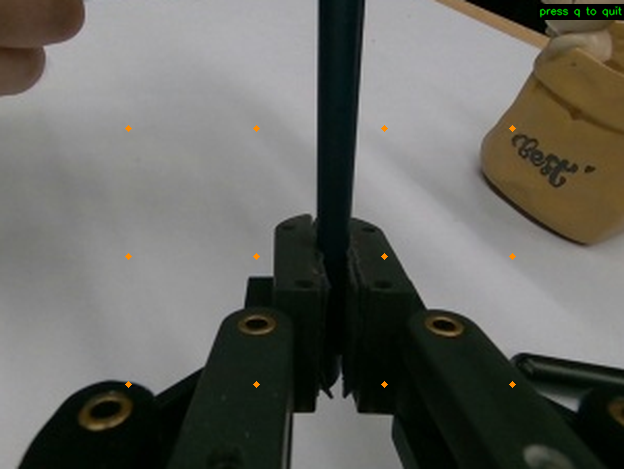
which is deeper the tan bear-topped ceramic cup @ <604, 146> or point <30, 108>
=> My answer is point <30, 108>.
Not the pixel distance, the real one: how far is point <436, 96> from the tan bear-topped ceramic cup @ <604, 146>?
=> ~5.7 inches
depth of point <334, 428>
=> Point <334, 428> sits about 5.7 inches away.
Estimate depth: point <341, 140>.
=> Somewhere near 2.8 inches.
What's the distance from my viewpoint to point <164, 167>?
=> Roughly 9.0 inches.
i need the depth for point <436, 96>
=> Point <436, 96> sits about 12.6 inches away.
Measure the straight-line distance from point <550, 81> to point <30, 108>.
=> Approximately 10.7 inches.
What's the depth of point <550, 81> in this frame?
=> 7.9 inches or so.
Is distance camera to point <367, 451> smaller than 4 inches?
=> no
